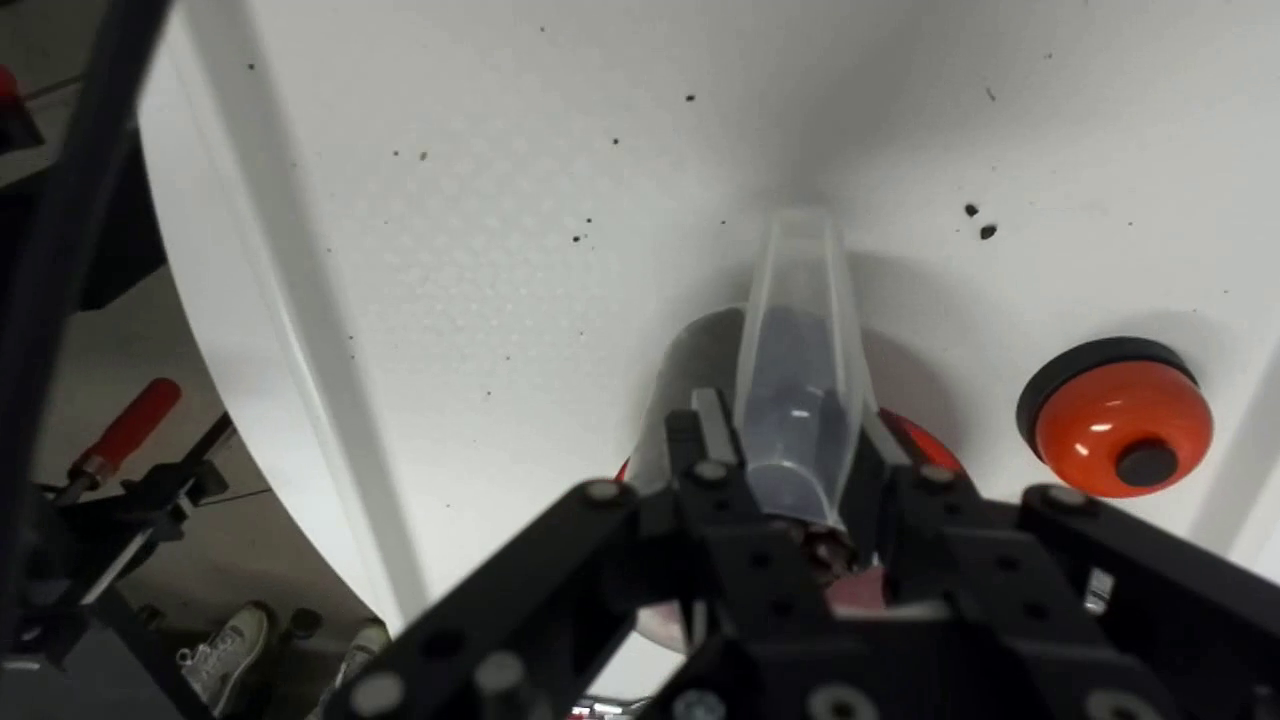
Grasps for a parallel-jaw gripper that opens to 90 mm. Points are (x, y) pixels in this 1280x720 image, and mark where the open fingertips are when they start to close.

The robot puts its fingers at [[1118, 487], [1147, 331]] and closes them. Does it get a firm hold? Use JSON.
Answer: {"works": true}

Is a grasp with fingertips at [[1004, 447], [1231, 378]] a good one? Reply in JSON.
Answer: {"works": true}

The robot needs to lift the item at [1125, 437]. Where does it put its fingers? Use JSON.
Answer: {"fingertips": [[1016, 460], [1218, 364]]}

